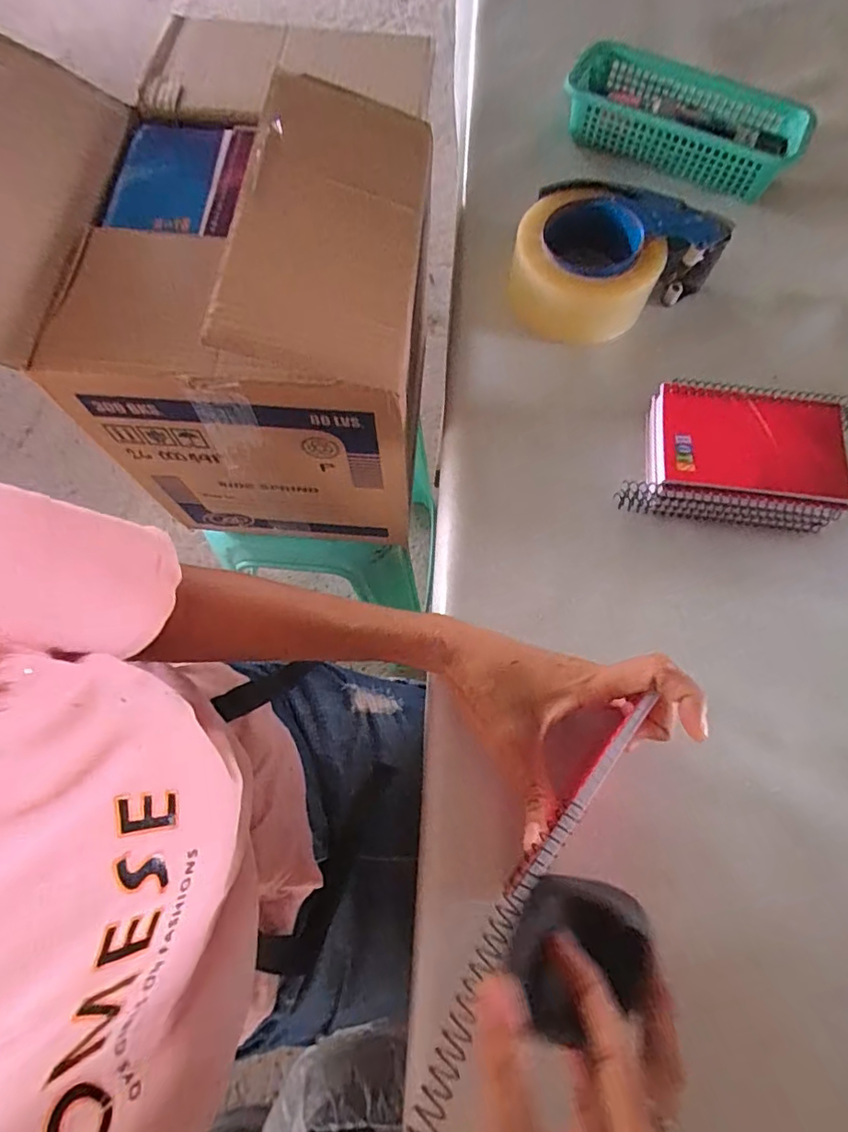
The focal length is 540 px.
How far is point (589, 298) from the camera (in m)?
0.423
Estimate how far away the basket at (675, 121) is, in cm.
51.6
